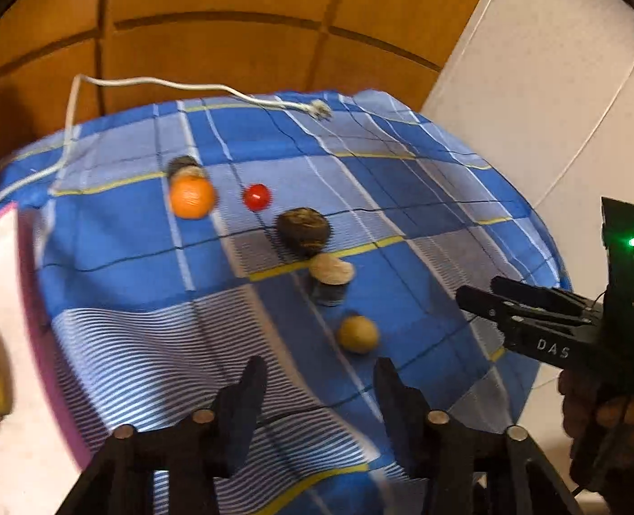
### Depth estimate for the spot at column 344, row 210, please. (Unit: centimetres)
28.6 centimetres

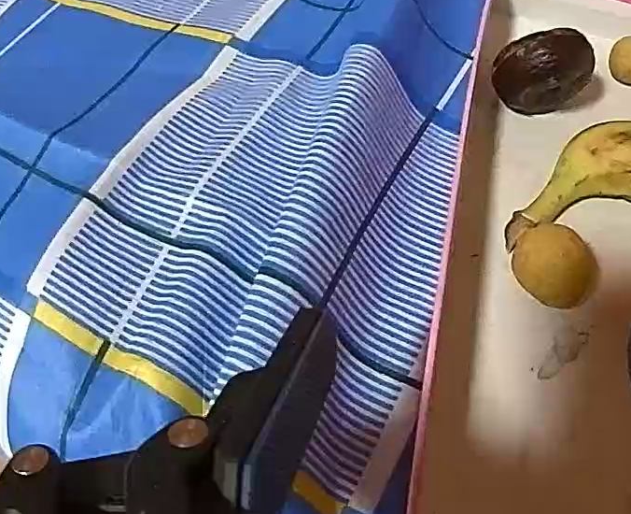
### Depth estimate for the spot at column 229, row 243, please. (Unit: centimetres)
19.7 centimetres

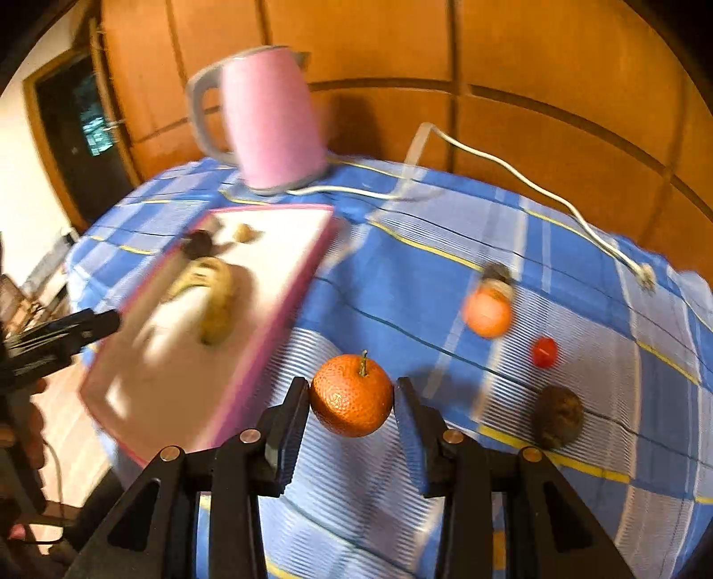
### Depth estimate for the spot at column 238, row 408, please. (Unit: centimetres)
15.9 centimetres

